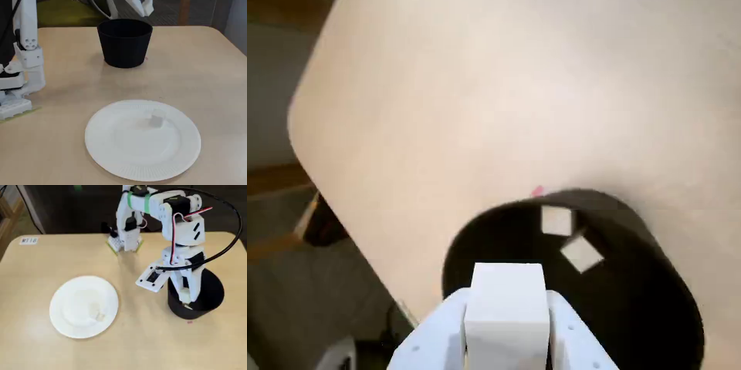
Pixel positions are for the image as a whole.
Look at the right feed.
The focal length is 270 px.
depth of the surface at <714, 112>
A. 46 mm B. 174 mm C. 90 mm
B

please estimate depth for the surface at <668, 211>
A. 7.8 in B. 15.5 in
A

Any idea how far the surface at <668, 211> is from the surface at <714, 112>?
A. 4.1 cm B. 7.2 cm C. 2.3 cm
B

